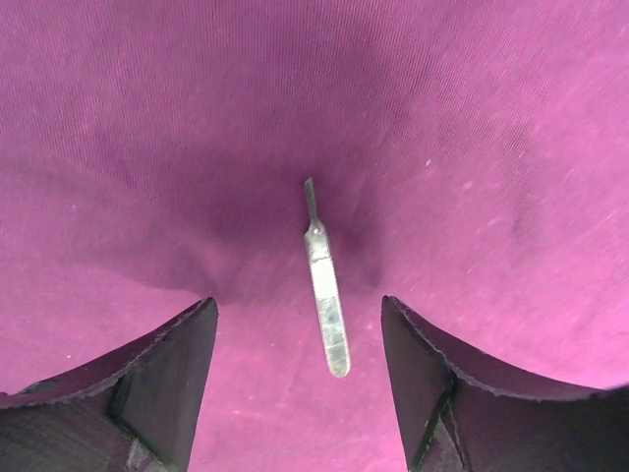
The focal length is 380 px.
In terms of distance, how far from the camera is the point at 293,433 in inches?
9.24

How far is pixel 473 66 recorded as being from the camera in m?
0.11

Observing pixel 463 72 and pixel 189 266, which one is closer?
pixel 463 72

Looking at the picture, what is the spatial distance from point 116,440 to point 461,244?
0.13 metres

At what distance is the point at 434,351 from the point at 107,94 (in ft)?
0.35

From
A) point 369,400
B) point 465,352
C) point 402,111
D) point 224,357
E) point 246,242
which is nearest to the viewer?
point 465,352

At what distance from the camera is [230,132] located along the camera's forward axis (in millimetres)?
111

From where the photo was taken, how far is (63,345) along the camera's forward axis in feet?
0.53

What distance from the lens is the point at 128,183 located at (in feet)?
0.39

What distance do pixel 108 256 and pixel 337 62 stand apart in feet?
0.33

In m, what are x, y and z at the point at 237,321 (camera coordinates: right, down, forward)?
(-0.036, 0.035, 0.164)

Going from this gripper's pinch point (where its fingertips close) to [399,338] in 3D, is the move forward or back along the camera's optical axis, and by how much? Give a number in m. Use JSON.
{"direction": "back", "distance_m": 0.029}

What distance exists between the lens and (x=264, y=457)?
254mm

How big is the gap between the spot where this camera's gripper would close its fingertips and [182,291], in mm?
46

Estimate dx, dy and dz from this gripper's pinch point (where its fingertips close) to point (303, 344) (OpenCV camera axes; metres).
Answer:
(0.000, 0.025, 0.031)

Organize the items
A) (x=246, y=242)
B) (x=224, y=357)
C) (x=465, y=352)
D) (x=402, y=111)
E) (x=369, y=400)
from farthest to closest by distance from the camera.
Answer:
(x=369, y=400) → (x=224, y=357) → (x=246, y=242) → (x=402, y=111) → (x=465, y=352)

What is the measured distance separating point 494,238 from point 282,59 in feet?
0.34

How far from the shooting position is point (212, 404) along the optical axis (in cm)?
20.5

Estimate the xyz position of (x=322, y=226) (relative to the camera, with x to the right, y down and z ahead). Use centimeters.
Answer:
(0.1, -0.4, 13.6)

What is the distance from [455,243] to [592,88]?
0.214 feet

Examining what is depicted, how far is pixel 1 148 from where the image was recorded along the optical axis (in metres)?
0.11

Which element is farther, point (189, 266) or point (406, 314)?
point (189, 266)

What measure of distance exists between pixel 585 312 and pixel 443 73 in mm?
149

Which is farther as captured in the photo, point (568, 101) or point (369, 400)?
point (369, 400)

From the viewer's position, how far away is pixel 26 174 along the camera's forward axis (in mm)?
112

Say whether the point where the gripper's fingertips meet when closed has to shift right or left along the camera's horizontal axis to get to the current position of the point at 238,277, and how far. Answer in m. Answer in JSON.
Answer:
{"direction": "left", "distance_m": 0.024}

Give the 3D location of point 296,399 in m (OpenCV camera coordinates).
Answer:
(-0.014, 0.088, 0.210)
